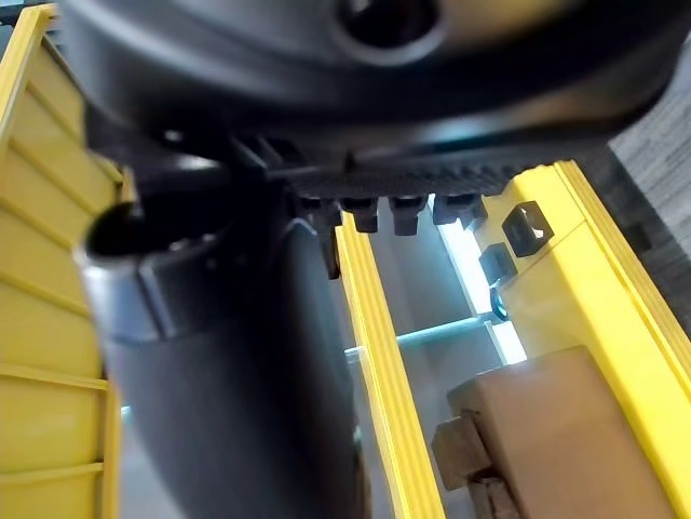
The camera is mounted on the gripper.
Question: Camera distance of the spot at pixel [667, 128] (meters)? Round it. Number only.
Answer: 0.70

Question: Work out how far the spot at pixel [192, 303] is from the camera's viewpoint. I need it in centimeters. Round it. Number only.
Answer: 5

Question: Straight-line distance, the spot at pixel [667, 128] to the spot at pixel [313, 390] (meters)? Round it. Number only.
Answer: 1.00

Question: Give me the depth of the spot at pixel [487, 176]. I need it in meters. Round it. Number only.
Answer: 0.07

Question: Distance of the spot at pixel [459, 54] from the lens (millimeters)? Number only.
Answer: 45

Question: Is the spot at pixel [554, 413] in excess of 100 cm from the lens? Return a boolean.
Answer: False

